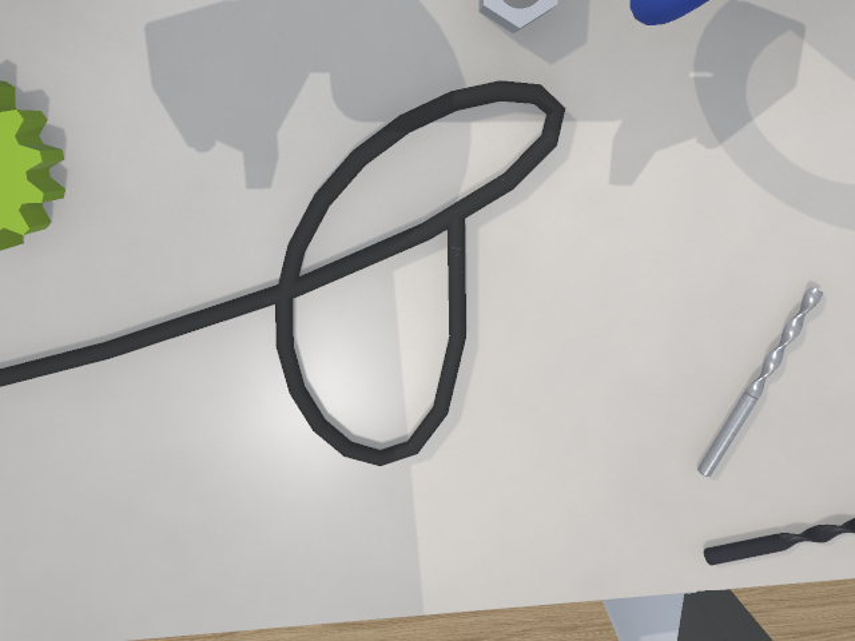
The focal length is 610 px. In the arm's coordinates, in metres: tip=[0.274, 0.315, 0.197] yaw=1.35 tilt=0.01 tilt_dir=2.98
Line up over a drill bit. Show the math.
Drill bit: at (756, 386)
Where the gripper would land: (375, 347)
Gap right in the picture: about 0.125 m
Gap up in the picture: about -0.014 m
Picture right, in the arm's axes = (cos(yaw), sin(yaw)) = (cos(1.35), sin(1.35)) = (0.219, 0.976)
Picture up, in the arm's axes = (-sin(yaw), cos(yaw)) = (-0.976, 0.219)
Move = gap right * picture right + gap up * picture up = 0.125 * (0.219, 0.976) + (-0.014) * (-0.976, 0.219) = (0.041, 0.119) m
Target = tip + move = (0.274, 0.315) + (0.041, 0.119) = (0.315, 0.434) m
Distance to move = sqrt(0.041^2 + 0.119^2) = 0.126 m
Lined up before moving (within 0.02 m)? 0.126 >= 0.02, so no
